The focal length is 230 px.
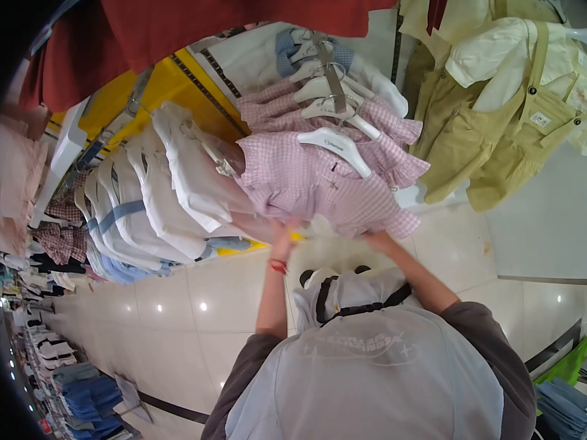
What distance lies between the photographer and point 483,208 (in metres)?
0.619

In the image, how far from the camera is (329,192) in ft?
1.646

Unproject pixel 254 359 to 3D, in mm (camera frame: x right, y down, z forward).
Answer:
(-64, 202, 283)

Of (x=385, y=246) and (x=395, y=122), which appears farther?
(x=385, y=246)

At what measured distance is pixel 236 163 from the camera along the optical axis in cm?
58.4

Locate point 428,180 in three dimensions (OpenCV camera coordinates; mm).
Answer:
(502, -155, 730)

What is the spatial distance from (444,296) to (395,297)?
0.094 m

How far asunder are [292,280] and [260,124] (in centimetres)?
104.1

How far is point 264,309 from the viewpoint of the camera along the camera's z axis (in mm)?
413

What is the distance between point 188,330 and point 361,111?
179.9 cm

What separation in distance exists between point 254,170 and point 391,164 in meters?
0.281

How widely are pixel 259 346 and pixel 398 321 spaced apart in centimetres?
22.0

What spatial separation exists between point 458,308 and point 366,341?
0.185 meters

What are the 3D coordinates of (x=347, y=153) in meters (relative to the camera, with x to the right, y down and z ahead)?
(0.082, -0.105, 0.338)

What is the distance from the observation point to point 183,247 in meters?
0.500

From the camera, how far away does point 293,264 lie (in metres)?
1.299

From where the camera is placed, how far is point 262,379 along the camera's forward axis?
0.212 metres

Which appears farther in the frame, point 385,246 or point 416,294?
point 385,246

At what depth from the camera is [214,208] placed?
1.549 feet

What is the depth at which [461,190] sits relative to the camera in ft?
3.553
